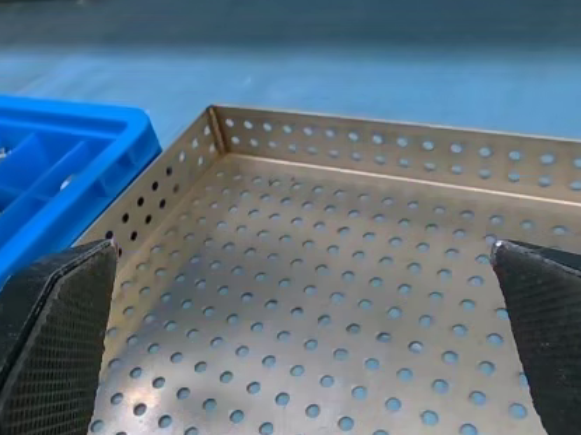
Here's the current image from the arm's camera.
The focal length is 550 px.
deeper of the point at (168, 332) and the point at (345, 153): the point at (345, 153)
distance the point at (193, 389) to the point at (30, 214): 0.15 m
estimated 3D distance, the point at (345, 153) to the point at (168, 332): 0.15 m
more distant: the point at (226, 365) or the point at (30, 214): the point at (30, 214)
